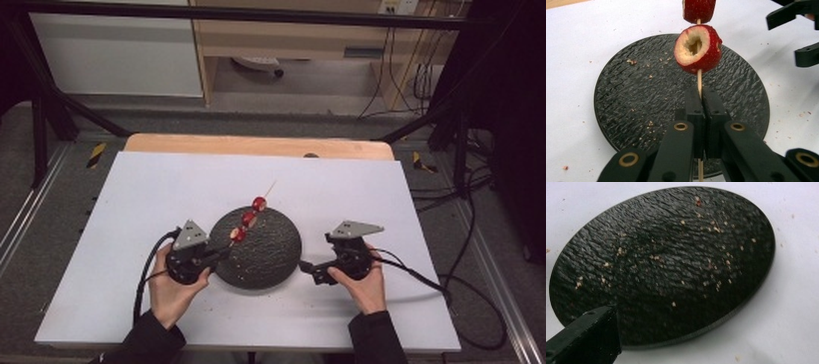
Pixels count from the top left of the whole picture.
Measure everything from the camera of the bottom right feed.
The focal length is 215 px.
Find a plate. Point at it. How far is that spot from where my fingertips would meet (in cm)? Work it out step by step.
Where the fingertips would meet: pixel (720, 307), depth ≈ 11.2 cm
Plate: pixel (664, 256), depth ≈ 21.4 cm
Forward = object depth - fingertip depth = 21.4 - 11.2 = 10.2 cm
Right of the fingertips ≈ -4.8 cm
Down from the fingertips ≈ -4.4 cm
Straight-line distance = √(forward² + right² + down²) = √(10.2² + (-4.8)² + (-4.4)²) = 12.1 cm
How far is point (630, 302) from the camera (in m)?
0.182
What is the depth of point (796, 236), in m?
0.215
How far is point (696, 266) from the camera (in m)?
0.197
